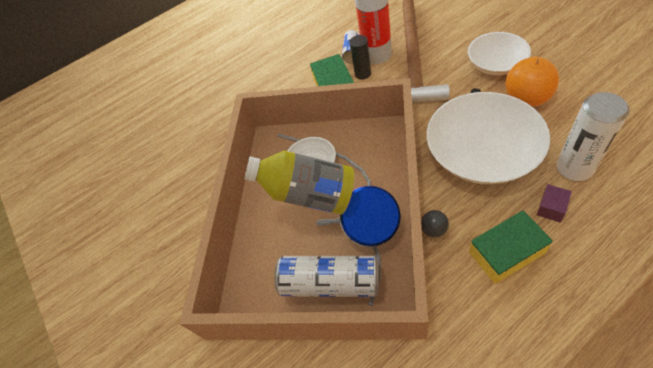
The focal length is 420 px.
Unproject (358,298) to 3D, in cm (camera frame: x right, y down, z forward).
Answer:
(4.5, 15.6, 56.4)

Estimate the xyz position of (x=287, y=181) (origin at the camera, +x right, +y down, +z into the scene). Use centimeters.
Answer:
(-4.8, -0.3, 52.5)

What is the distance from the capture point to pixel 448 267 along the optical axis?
56.8 centimetres

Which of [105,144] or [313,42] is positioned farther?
[313,42]

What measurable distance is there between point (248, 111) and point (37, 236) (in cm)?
41.8

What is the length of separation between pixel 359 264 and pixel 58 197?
59.0cm

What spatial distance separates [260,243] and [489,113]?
428mm

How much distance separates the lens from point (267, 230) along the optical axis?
0.653 metres

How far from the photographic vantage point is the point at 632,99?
67.0 cm

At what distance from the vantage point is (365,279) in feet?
1.702

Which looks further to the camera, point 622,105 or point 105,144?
point 105,144

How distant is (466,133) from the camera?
0.687 m

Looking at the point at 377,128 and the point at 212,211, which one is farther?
the point at 377,128

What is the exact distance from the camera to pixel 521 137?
0.652 m

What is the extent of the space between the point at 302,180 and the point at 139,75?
0.615 m

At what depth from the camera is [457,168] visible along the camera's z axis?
646 millimetres

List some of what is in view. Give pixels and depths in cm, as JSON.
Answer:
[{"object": "block", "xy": [554, 203], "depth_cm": 56.4}, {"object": "bottle", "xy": [304, 181], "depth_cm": 52.9}, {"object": "hammer", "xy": [415, 60], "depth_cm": 78.0}, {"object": "bowl", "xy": [498, 52], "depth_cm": 78.3}]

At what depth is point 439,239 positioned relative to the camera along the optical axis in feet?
1.948
